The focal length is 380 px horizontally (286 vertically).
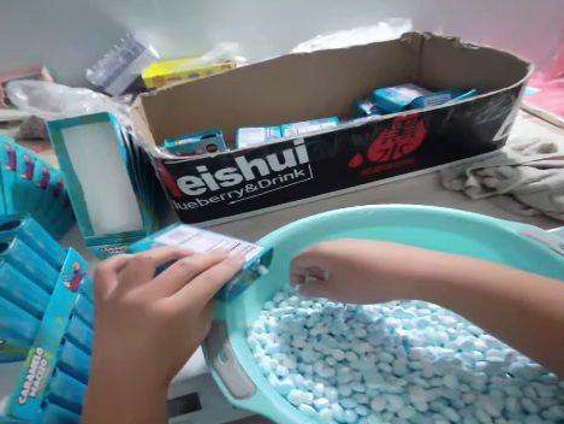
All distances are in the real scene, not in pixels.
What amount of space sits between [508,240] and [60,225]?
61.1 centimetres

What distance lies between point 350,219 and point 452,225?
9.7 cm

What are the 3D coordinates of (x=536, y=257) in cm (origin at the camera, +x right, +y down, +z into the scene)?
(22.3, 5.6, 34.9)

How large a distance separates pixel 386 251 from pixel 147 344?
188 mm

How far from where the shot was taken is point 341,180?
564 millimetres

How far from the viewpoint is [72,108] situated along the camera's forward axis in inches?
33.84

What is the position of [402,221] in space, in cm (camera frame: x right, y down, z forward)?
(12.1, 1.6, 39.9)

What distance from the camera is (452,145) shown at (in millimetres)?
600

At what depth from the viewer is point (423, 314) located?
14.01 inches

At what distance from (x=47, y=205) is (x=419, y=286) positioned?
0.56 metres

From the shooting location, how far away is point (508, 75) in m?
0.59

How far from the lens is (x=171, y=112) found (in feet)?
2.40

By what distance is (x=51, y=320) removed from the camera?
0.30 meters

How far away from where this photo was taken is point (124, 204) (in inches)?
21.34

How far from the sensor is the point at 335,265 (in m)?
0.30

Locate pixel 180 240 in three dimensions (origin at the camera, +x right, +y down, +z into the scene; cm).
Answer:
(-8.6, 3.4, 32.0)
